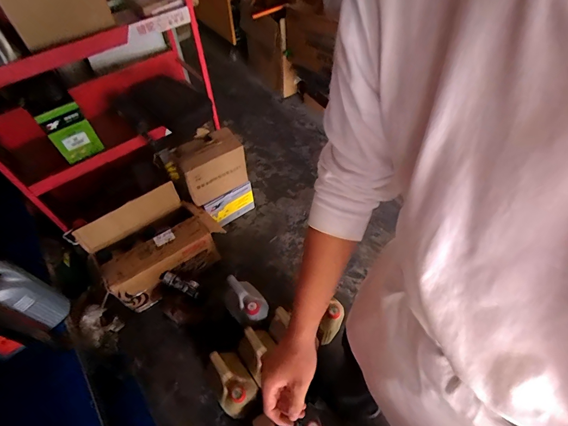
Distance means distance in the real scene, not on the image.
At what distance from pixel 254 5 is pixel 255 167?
114.2cm

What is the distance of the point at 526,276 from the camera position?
22.1 centimetres

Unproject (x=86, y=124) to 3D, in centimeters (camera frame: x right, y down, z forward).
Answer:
(-72.6, -32.5, 120.7)

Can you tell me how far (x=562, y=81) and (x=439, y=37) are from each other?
0.082 m

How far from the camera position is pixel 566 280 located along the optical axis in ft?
0.656

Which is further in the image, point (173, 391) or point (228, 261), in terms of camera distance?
point (228, 261)

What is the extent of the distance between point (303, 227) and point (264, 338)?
2.077 feet

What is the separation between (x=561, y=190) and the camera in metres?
0.178

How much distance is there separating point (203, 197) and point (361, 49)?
49.61 inches

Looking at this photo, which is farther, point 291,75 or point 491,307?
point 291,75

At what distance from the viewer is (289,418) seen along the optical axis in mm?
481

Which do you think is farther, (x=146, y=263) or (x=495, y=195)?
(x=146, y=263)

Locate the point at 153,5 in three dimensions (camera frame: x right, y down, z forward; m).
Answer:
(-0.455, -0.727, 1.145)

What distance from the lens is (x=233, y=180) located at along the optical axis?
1521 mm

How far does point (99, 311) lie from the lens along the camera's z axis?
49.29 inches

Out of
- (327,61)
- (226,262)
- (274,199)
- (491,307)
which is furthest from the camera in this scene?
(327,61)

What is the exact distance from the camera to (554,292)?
0.210m

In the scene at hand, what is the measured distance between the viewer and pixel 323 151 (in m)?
0.461

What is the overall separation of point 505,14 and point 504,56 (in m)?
0.020

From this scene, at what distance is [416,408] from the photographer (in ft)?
1.239

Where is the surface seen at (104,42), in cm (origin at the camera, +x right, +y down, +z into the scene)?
(-59.4, -56.5, 108.2)

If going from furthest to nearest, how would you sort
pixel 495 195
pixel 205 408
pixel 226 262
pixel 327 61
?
pixel 327 61
pixel 226 262
pixel 205 408
pixel 495 195

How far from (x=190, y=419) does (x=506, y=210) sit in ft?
4.403
